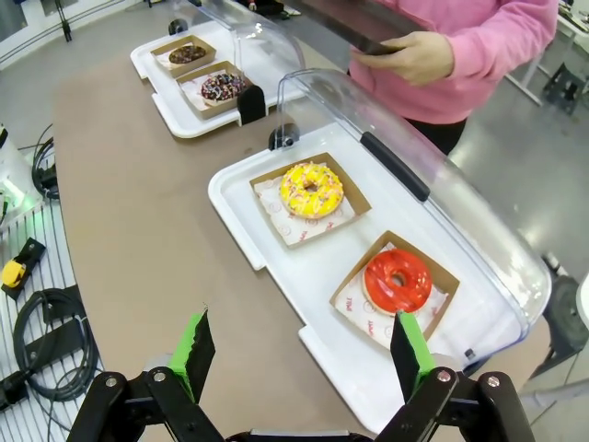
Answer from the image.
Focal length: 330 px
With the yellow donut at (311, 191) as the reference, the cardboard tray at (179, 69) lies to the left in the picture.
Carrying the cardboard tray at (179, 69) to the red-glazed donut at (398, 278) means a horizontal move to the right in the frame.
versus the red-glazed donut at (398, 278), the cardboard tray at (179, 69) in camera depth: farther
Vertical direction of the red-glazed donut at (398, 278) from the yellow donut at (311, 191) in the frame: down
Looking at the image, the cardboard tray at (179, 69) is positioned relative to the yellow donut at (311, 191) in this vertical direction: up.
